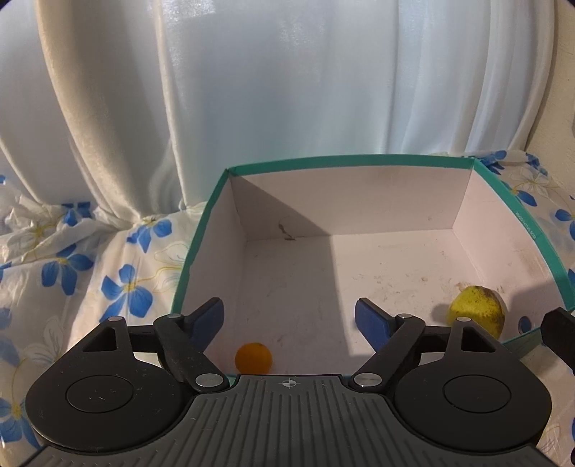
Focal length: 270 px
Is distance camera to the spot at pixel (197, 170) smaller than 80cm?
Yes

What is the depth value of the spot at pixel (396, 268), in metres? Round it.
The spot at pixel (396, 268) sits about 0.28m away.

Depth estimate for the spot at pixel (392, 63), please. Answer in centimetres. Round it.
Maybe 29cm.

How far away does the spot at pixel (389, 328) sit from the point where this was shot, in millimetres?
Roughly 100mm.

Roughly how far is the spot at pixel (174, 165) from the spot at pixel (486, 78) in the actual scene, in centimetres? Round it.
My estimate is 52cm.

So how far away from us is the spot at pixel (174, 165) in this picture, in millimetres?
Approximately 343mm.

